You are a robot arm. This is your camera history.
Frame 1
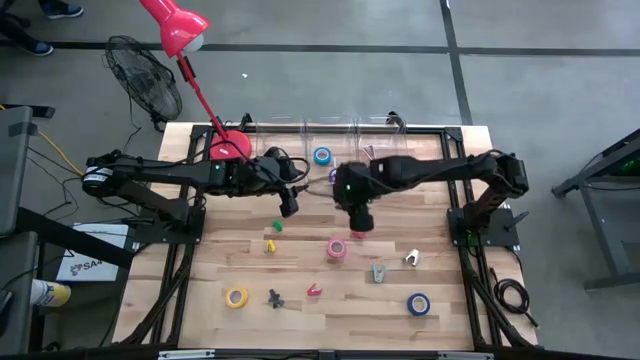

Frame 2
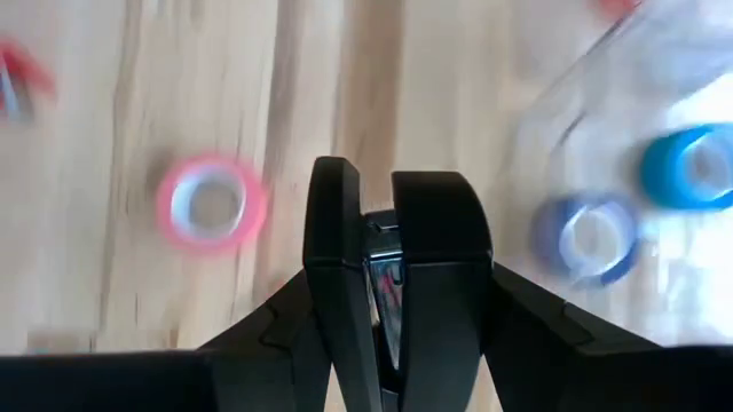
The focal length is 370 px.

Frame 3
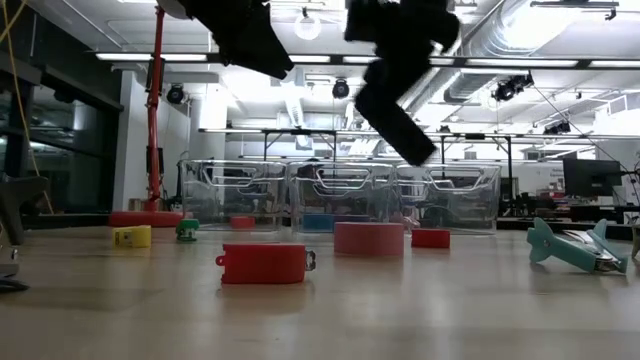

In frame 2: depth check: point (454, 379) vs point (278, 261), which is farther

Point (278, 261)

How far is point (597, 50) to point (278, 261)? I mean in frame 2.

282mm

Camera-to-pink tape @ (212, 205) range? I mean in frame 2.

243mm

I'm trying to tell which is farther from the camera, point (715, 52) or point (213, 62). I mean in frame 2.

Point (715, 52)

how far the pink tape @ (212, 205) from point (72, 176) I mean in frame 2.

89mm

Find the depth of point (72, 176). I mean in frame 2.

234mm

